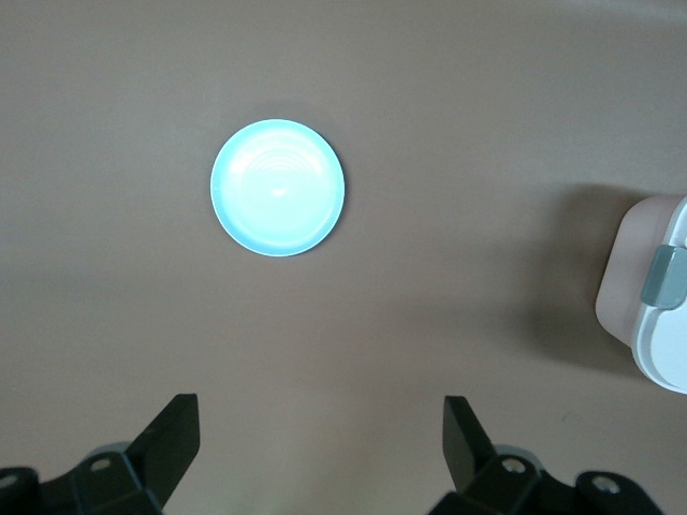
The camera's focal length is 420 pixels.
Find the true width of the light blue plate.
18.6cm.

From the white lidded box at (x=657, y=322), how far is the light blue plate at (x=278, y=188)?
47.4cm.

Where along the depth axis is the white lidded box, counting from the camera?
43.1cm.

